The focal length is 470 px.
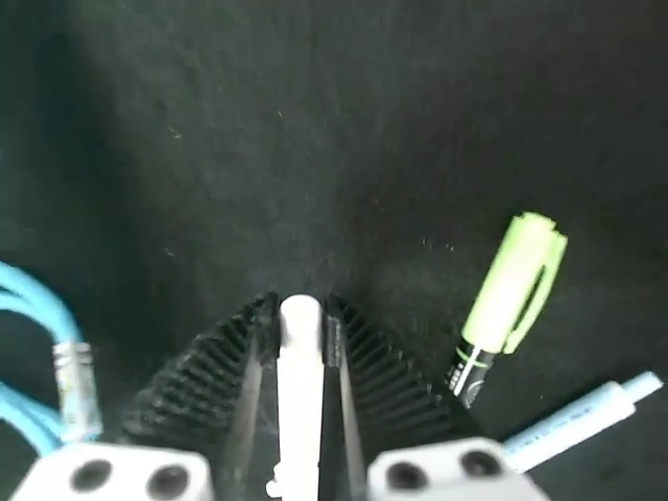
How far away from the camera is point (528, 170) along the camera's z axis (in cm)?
13.3

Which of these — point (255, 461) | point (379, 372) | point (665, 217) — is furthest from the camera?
point (255, 461)

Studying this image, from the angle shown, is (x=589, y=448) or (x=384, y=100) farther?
(x=589, y=448)

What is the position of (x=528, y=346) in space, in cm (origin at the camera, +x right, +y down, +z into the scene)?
(6.5, 3.2, 15.4)

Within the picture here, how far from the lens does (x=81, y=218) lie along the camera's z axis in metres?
0.15

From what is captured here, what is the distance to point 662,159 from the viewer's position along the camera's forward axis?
129mm

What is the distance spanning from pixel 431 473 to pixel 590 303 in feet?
0.32

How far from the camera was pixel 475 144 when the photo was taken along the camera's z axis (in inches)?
5.16

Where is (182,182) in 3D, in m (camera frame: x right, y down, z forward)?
(-0.043, -0.019, 0.140)

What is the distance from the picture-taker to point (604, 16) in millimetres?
118

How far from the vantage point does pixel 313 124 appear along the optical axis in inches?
5.18

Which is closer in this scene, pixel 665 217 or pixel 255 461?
pixel 665 217

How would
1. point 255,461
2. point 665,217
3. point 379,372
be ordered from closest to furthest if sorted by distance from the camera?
point 379,372 < point 665,217 < point 255,461

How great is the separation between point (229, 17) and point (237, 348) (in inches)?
3.30

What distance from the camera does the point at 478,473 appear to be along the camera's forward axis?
0.08 m

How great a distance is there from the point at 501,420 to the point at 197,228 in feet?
0.40

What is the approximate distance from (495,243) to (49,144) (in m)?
0.13

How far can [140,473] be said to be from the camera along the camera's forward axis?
0.240 ft

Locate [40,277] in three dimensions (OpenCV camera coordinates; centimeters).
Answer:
(-9.3, 1.0, 15.5)

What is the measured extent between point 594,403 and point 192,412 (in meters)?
0.13

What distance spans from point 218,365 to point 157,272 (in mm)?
61

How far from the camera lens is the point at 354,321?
12.0cm

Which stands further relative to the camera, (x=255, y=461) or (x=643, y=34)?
(x=255, y=461)
